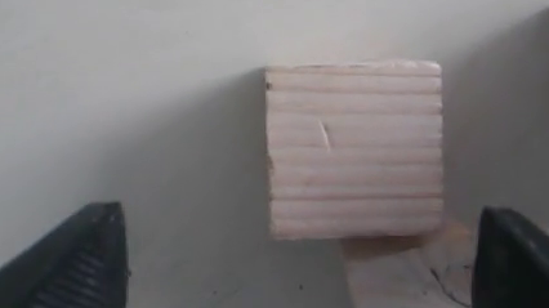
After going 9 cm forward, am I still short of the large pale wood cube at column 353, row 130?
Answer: No
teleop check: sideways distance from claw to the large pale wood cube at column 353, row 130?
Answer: 13 mm to the right, more or less.
